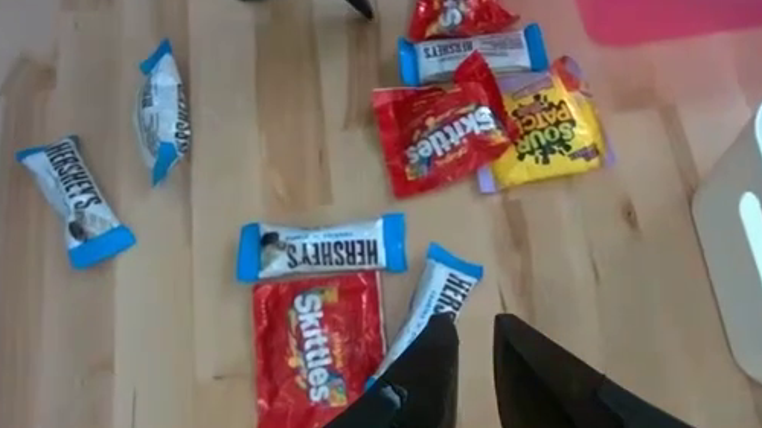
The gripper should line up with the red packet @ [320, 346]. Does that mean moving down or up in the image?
down

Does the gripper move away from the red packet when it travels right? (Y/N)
Y

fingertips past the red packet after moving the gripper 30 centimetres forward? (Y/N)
Y

